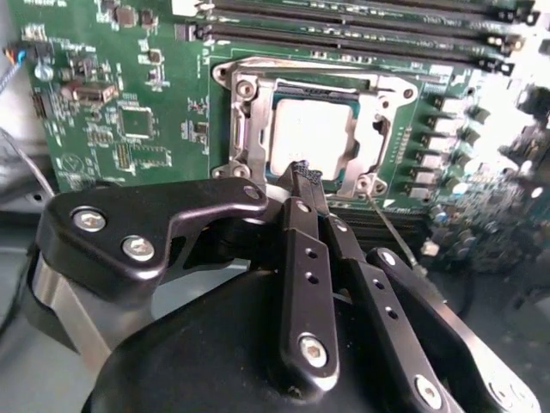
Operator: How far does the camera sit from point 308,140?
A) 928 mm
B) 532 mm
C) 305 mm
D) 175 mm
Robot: D) 175 mm
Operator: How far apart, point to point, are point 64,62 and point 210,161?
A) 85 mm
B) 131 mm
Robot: A) 85 mm
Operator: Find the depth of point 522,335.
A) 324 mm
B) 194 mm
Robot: B) 194 mm
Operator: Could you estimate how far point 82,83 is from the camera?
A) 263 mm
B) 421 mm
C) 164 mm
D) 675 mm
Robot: C) 164 mm
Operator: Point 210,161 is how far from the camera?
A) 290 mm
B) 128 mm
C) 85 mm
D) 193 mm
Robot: D) 193 mm
